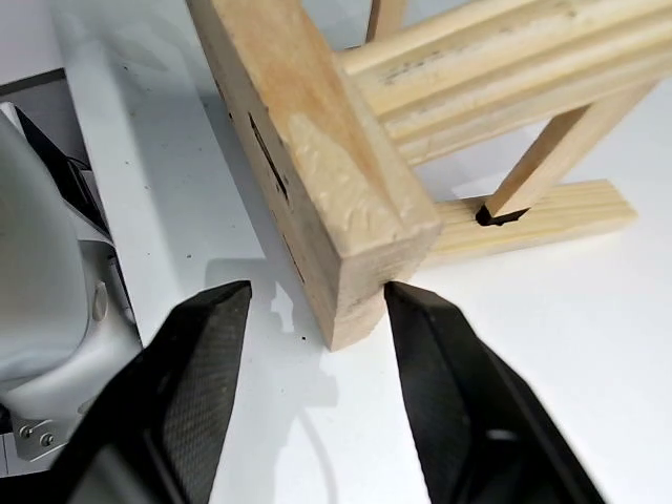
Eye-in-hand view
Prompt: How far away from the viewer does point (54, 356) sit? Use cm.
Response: approx. 17.7 centimetres

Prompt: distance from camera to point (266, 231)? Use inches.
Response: approx. 8.6 inches

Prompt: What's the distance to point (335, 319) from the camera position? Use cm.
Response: approx. 12.1 centimetres

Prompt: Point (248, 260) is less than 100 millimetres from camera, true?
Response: no

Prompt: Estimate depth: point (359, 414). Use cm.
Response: approx. 16.9 centimetres

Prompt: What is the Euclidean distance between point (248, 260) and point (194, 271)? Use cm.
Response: approx. 3.5 centimetres

